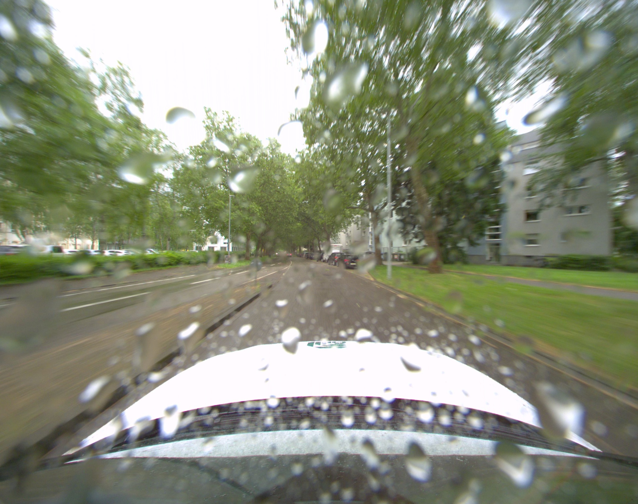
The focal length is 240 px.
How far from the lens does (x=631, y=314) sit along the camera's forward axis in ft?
15.9

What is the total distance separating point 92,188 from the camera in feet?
61.1

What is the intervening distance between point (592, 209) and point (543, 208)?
5867mm

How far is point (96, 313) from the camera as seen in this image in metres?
5.92

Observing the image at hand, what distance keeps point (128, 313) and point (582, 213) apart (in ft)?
122

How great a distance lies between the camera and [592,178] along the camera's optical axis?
79.4 feet

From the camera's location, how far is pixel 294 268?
71.7 feet

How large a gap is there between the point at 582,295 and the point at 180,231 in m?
68.6

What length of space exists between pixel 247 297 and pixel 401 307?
460 centimetres

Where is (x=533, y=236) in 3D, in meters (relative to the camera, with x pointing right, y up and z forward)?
(24.15, 1.54, 27.40)

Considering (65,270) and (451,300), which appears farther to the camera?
(65,270)

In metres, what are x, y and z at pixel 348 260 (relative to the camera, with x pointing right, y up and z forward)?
(2.44, -0.98, 22.87)

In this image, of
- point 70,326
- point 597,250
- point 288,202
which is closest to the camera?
point 70,326

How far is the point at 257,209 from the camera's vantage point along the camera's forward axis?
111 feet

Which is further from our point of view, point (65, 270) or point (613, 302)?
point (65, 270)

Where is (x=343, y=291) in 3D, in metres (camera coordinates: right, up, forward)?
(0.75, -1.54, 8.99)

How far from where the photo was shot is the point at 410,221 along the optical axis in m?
25.6

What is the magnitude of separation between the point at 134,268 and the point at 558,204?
4124 cm

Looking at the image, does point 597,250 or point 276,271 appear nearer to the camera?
point 276,271

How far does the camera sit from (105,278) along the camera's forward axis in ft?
47.0

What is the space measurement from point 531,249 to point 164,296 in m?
35.0

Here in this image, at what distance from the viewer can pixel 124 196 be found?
1921cm

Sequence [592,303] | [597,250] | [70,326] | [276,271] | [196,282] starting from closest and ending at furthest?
[70,326] → [592,303] → [196,282] → [276,271] → [597,250]
